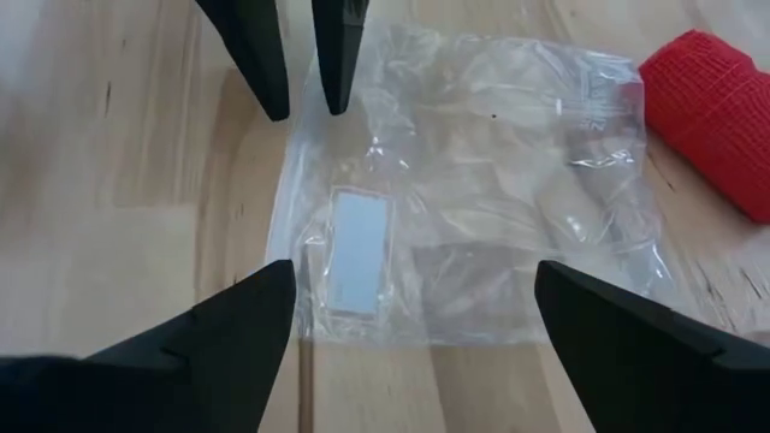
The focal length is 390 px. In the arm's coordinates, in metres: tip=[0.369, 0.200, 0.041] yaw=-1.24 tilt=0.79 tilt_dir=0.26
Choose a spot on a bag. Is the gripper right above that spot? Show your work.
Bag: pixel (469, 205)
Going straight down, the gripper lands at: (403, 307)
Offset right in the image ≈ 0.031 m
Offset up in the image ≈ 0.047 m
Image right, in the arm's axes = (cos(yaw), sin(yaw)) = (cos(-1.24), sin(-1.24)) = (0.325, -0.946)
Image up, in the arm's axes = (-sin(yaw), cos(yaw)) = (0.946, 0.325)
Move = offset right × image right + offset up × image up = 0.031 × (0.325, -0.946) + 0.047 × (0.946, 0.325) = (0.055, -0.014) m
Goal = tip + move = (0.369, 0.200) + (0.055, -0.014) = (0.424, 0.186) m
Length of the move = √(0.055² + (-0.014)²) = 0.057 m
Lined up (within 0.02 m)? 0.057 ≥ 0.02, so no
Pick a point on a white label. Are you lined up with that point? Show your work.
White label: pixel (359, 251)
Going straight down, the gripper lands at: (403, 307)
Offset right in the image ≈ -0.017 m
Offset up in the image ≈ 0.022 m
Image right, in the arm's axes = (cos(yaw), sin(yaw)) = (cos(-1.24), sin(-1.24)) = (0.325, -0.946)
Image up, in the arm's axes = (-sin(yaw), cos(yaw)) = (0.946, 0.325)
Move = offset right × image right + offset up × image up = -0.017 × (0.325, -0.946) + 0.022 × (0.946, 0.325) = (0.015, 0.023) m
Goal = tip + move = (0.369, 0.200) + (0.015, 0.023) = (0.384, 0.223) m
Length of the move = √(0.015² + 0.023²) = 0.027 m
Lined up (within 0.02 m)? 0.027 ≥ 0.02, so no
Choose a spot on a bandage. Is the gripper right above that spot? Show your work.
Bandage: pixel (712, 111)
Going straight down, the gripper lands at: (403, 307)
Offset right in the image ≈ 0.146 m
Offset up in the image ≈ 0.090 m
Image right, in the arm's axes = (cos(yaw), sin(yaw)) = (cos(-1.24), sin(-1.24)) = (0.325, -0.946)
Image up, in the arm's axes = (-sin(yaw), cos(yaw)) = (0.946, 0.325)
Move = offset right × image right + offset up × image up = 0.146 × (0.325, -0.946) + 0.090 × (0.946, 0.325) = (0.133, -0.109) m
Goal = tip + move = (0.369, 0.200) + (0.133, -0.109) = (0.502, 0.091) m
Length of the move = √(0.133² + (-0.109)²) = 0.172 m
Lined up (within 0.02 m)? 0.172 ≥ 0.02, so no
